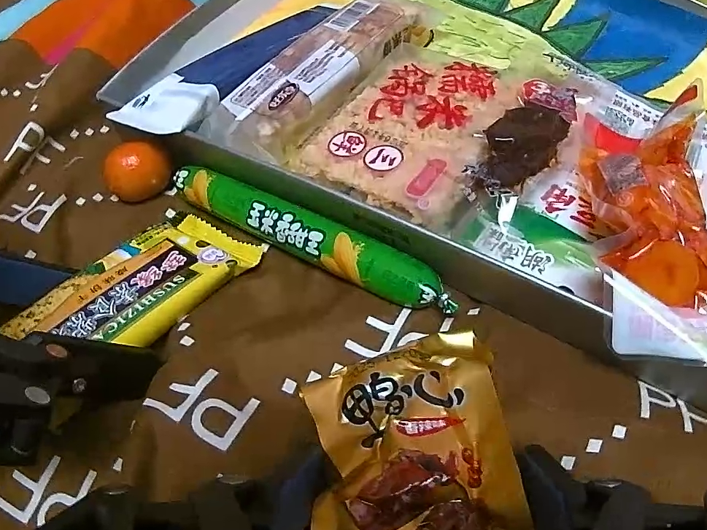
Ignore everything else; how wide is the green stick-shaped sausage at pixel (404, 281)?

Something like 1.7 cm.

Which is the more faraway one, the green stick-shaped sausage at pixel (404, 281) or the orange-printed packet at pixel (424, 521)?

It's the green stick-shaped sausage.

